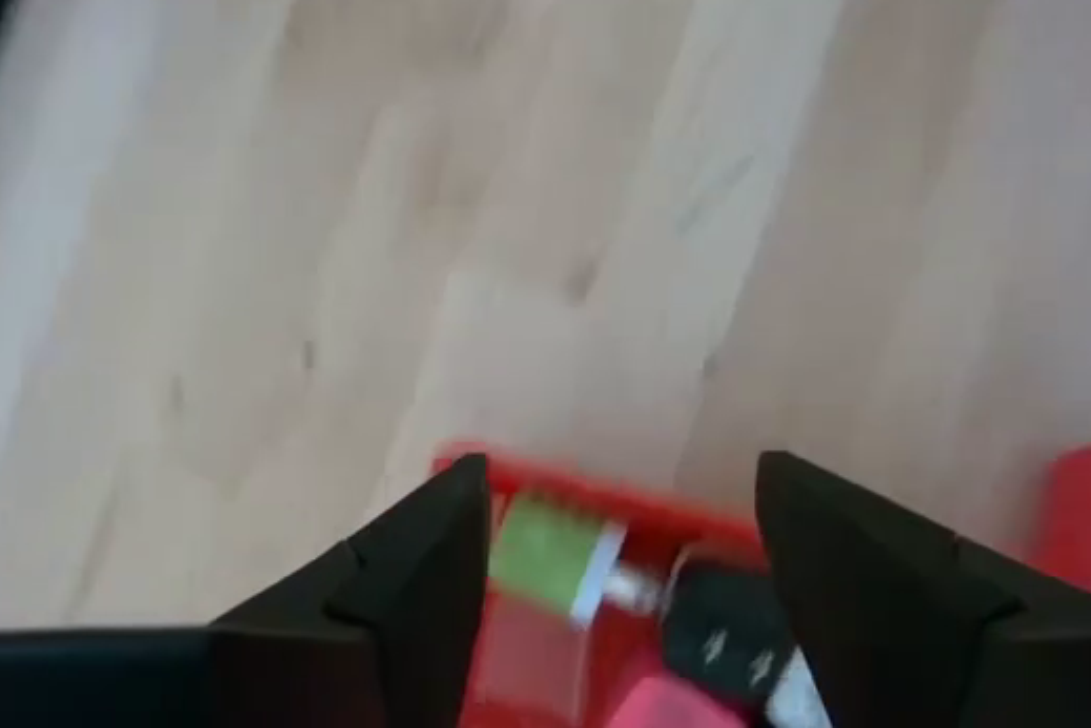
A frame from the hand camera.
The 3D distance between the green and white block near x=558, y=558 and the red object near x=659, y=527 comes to 37 millimetres.
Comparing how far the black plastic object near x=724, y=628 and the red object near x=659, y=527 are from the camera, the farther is the red object.
